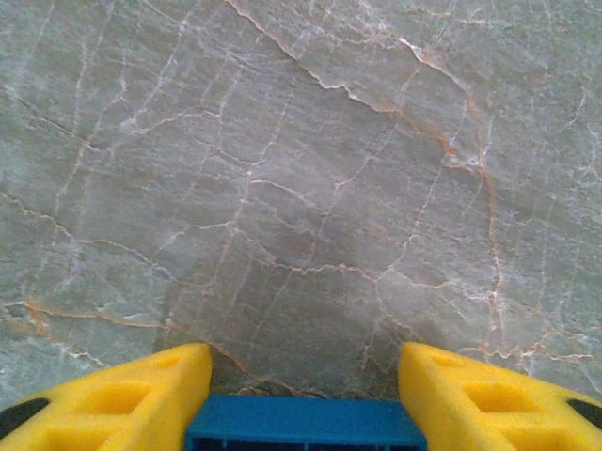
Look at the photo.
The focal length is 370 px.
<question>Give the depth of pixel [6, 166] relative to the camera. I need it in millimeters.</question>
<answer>98 millimetres</answer>
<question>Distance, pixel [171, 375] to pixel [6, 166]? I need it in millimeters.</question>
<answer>76 millimetres</answer>
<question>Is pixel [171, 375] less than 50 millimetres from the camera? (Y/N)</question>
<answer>N</answer>
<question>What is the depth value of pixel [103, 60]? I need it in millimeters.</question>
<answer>101 millimetres</answer>
